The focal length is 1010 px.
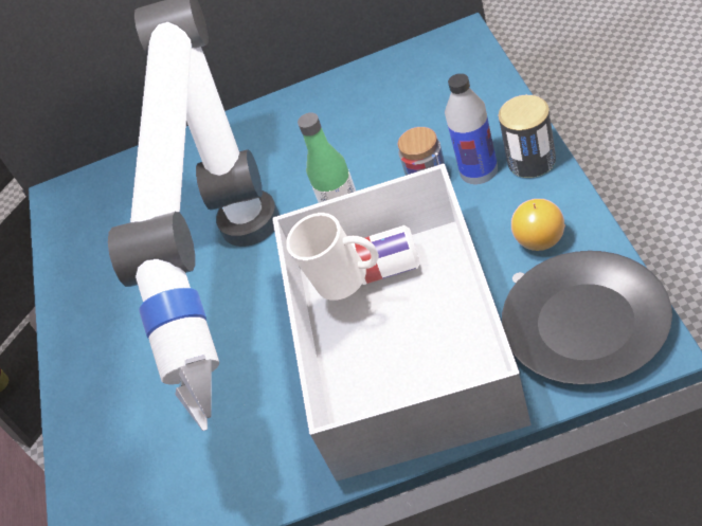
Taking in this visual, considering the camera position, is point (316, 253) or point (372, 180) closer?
point (316, 253)

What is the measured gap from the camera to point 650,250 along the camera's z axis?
238.9cm

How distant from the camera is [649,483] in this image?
0.85 meters

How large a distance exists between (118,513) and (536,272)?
66.3cm

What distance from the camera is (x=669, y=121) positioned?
263.8 centimetres

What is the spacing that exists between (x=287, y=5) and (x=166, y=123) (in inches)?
20.49

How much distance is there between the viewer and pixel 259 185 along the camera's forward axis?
1.58m

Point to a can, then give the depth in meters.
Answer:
(527, 135), 1.484 meters

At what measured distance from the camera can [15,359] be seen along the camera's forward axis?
2.67 metres

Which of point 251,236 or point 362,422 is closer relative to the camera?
point 362,422

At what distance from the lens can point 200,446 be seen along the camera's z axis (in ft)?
4.56

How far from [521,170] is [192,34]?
1.750 ft

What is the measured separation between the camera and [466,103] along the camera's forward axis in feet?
4.81

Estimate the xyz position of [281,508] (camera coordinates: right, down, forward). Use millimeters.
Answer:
(-90, 317, 1296)

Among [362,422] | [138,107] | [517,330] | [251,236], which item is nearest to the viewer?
[362,422]

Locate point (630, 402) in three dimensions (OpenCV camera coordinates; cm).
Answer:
(35.4, 17.7, 128.5)

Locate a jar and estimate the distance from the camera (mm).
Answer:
(390, 254), 1449 mm

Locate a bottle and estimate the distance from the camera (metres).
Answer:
(470, 132), 1.493 metres

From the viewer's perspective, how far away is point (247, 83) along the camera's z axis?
1828mm

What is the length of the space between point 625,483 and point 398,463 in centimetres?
48.7
